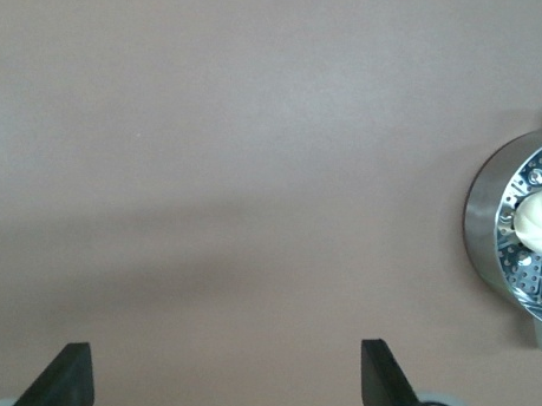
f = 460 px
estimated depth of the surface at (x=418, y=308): 60.0 centimetres
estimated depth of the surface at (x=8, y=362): 59.8 centimetres
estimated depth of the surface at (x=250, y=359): 60.4 centimetres
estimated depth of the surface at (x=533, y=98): 56.6 centimetres
